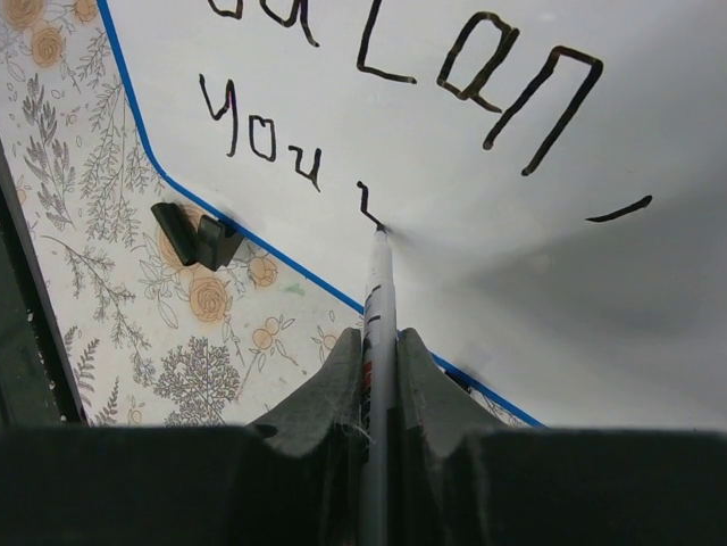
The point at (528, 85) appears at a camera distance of 12.2 centimeters.
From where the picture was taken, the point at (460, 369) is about 22.2 centimeters away.
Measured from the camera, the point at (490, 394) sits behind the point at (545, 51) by 10.5 centimeters.
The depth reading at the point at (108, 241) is 32.2 centimeters.
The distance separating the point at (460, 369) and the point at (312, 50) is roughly 14.4 centimeters.
